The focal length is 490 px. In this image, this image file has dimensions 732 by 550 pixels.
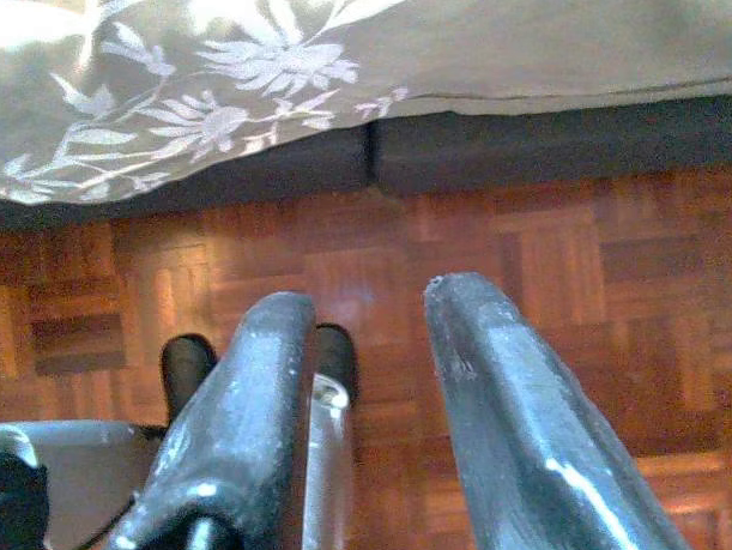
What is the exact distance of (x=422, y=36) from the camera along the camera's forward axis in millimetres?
274

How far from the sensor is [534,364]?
6.4cm

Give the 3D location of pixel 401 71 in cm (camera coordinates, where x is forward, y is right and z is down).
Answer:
(31.0, 2.3, -13.1)

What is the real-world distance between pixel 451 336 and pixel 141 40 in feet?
0.81

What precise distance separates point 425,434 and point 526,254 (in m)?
0.30

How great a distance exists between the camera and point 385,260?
2.268ft

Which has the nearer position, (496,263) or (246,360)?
(246,360)

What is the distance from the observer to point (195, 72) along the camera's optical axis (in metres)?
0.28

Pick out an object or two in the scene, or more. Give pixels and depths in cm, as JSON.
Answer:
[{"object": "floral bedspread hem", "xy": [225, 97], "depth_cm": 30.8}]

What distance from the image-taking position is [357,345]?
71.0cm

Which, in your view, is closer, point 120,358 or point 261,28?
point 261,28

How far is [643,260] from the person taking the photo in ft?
2.26

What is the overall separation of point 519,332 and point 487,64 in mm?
286

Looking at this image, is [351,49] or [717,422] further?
[717,422]

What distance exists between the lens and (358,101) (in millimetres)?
339

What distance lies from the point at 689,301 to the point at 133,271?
0.81 meters

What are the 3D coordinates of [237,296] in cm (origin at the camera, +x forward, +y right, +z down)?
(71.1, -18.7, 3.2)

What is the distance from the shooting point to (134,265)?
2.322 ft
